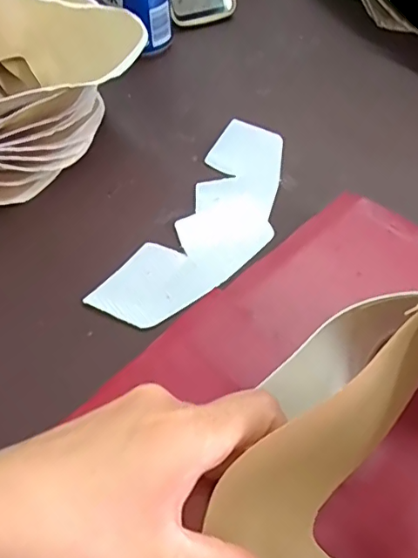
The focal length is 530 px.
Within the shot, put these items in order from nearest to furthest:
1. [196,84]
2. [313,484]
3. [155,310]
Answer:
[313,484] < [155,310] < [196,84]

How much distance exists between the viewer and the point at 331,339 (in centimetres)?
25.3

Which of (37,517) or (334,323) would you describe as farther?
(334,323)

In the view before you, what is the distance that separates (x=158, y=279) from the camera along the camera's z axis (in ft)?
1.190

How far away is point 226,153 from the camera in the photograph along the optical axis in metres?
0.444

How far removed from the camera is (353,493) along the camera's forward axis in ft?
0.835

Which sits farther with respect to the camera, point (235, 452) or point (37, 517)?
point (235, 452)

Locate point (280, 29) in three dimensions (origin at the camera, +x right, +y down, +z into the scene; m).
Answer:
(0.077, -0.268, 0.558)

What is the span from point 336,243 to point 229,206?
9.5 cm

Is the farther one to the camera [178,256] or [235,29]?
[235,29]

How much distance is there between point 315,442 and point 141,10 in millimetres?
446

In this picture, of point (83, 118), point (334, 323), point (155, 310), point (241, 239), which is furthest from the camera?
point (83, 118)

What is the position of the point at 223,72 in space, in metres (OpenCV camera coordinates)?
(0.014, -0.205, 0.518)

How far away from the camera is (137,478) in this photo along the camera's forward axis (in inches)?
7.39

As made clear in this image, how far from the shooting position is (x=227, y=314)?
0.311 m

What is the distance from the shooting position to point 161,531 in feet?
0.631

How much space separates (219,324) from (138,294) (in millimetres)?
73

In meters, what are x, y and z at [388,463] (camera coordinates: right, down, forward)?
(0.090, 0.092, 0.265)

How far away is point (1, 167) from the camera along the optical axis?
1.271 ft

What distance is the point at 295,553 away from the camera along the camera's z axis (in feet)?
0.747

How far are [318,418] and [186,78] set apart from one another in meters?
0.402

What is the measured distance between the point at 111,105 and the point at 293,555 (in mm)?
397

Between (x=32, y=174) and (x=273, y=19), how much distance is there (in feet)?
1.103
